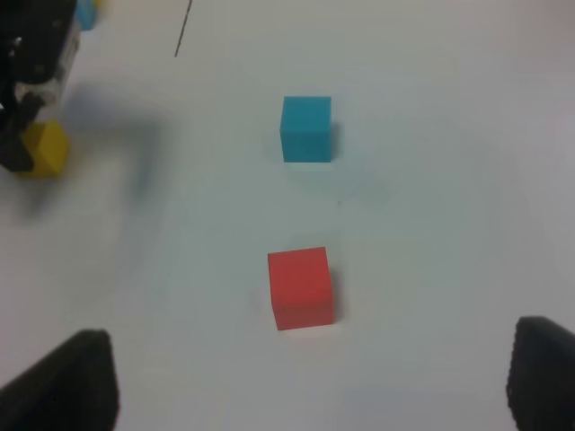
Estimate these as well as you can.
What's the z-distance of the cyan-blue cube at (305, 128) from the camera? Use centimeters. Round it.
44 centimetres.
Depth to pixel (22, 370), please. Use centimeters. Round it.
37 centimetres.
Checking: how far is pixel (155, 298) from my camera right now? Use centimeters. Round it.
40 centimetres.
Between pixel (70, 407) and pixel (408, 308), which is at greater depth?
Pixel (408, 308).
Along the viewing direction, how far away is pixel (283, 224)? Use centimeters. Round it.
44 centimetres.
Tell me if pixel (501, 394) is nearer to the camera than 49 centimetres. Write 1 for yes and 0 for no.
1
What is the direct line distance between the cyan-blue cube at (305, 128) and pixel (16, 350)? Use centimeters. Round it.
27 centimetres.
